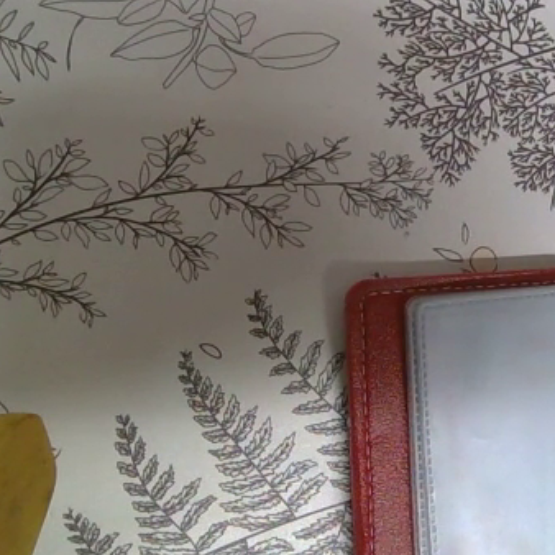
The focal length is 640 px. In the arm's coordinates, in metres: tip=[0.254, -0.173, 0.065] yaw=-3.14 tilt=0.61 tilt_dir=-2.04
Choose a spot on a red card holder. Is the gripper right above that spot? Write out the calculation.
Red card holder: pixel (380, 434)
Going straight down, the gripper lands at: (296, 377)
Gap right in the image ≈ 0.018 m
Gap up in the image ≈ -0.013 m
Image right, in the arm's axes = (cos(yaw), sin(yaw)) = (cos(-3.14), sin(-3.14)) = (-1.000, -0.002)
Image up, in the arm's axes = (-sin(yaw), cos(yaw)) = (0.002, -1.000)
Move = gap right × image right + gap up × image up = 0.018 × (-1.000, -0.002) + (-0.013) × (0.002, -1.000) = (-0.018, 0.013) m
New position = tip + move = (0.254, -0.173) + (-0.018, 0.013) = (0.236, -0.160) m
Length of the move = √((-0.018)² + 0.013²) = 0.022 m
Lined up (within 0.02 m)? 0.022 ≥ 0.02, so no
